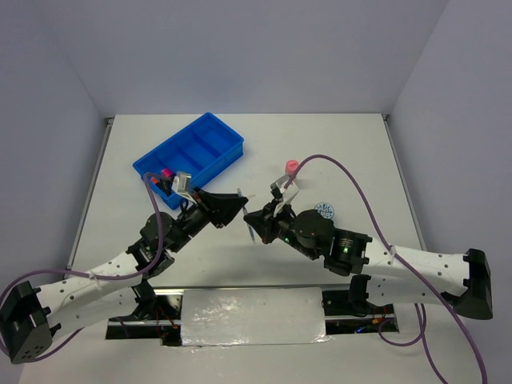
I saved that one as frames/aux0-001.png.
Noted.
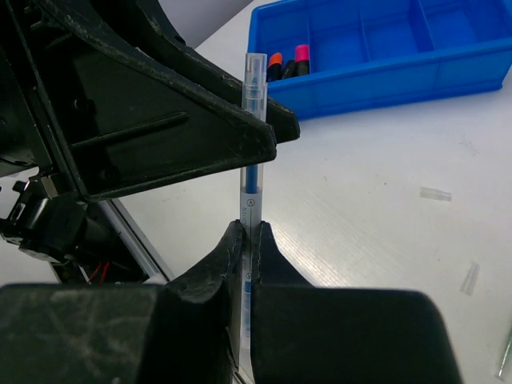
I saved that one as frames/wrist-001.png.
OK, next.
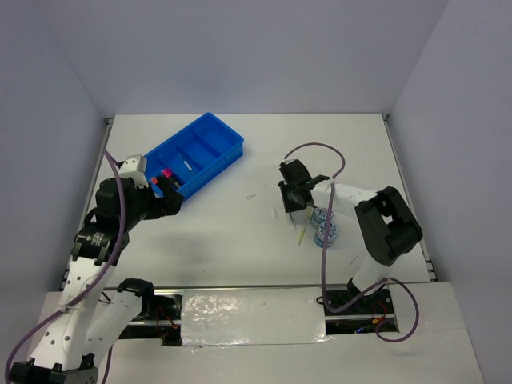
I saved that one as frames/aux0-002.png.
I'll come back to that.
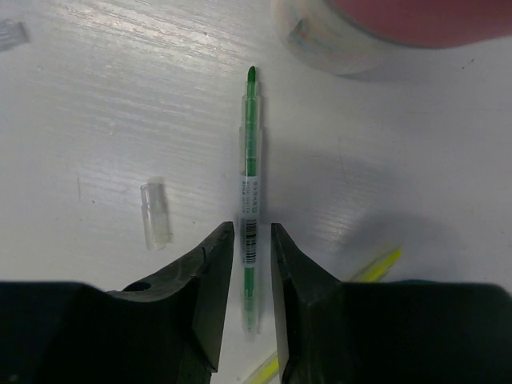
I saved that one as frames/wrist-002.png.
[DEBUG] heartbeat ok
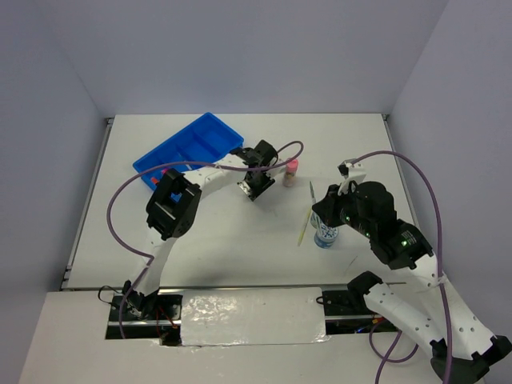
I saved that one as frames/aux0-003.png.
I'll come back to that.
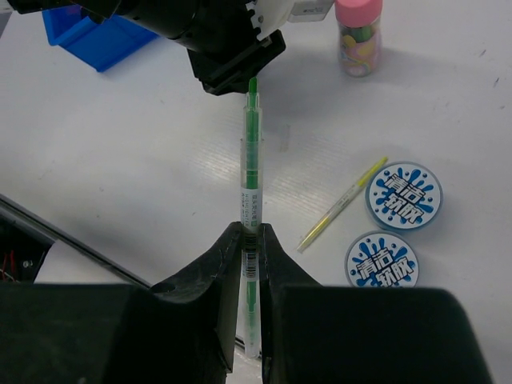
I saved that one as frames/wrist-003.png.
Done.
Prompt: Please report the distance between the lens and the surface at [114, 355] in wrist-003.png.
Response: 2.9 centimeters

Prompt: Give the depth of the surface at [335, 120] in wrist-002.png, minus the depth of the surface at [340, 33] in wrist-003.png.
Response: -17.6 centimeters

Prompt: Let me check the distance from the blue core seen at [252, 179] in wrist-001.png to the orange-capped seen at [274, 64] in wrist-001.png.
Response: 45.3 centimeters

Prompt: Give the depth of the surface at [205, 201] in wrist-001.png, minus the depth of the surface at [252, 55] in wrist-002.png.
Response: 34.0 centimeters

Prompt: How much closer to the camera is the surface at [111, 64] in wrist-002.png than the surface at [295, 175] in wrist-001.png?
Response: 31.4 centimeters

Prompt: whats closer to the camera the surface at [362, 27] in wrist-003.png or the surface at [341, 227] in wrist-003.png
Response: the surface at [362, 27] in wrist-003.png

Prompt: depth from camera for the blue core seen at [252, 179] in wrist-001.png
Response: 13.1 centimeters

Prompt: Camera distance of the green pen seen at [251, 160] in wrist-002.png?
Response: 14.3 centimeters

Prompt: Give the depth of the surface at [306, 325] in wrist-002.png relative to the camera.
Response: 4.9 centimeters

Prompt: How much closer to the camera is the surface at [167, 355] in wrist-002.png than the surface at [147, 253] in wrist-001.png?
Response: 39.1 centimeters

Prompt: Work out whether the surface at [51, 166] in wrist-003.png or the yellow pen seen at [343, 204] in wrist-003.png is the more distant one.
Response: the surface at [51, 166] in wrist-003.png

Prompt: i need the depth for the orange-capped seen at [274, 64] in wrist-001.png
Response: 53.2 centimeters

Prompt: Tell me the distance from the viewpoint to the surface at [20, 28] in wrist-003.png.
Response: 59.2 centimeters

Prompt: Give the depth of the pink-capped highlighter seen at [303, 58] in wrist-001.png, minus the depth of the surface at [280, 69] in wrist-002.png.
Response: 37.8 centimeters

